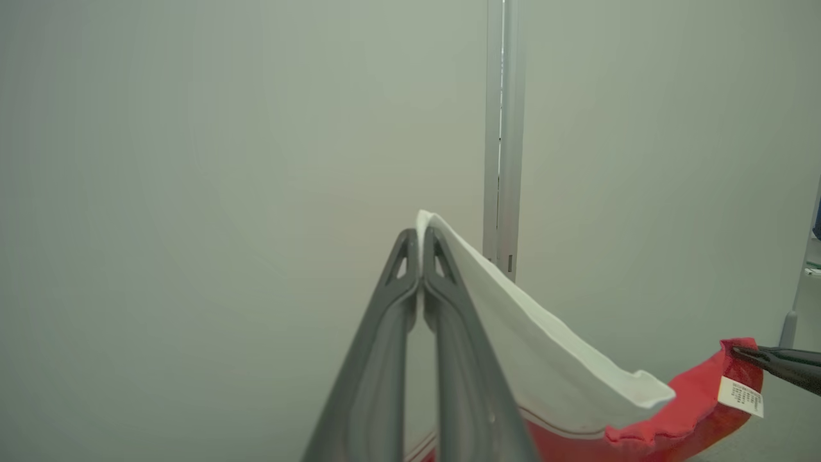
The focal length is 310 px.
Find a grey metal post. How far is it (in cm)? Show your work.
Location: (508, 129)
Opposite edges: (486, 140), (522, 140)
Size in the image = 522 - 486 = 36 px
Actual size ≈ 6.7 cm
Distance = focal length · actual size / size in the image = 310 · 6.7 / 36 = 57.7 cm
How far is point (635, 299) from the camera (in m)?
0.711
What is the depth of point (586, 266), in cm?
65.6
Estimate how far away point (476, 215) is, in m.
0.578
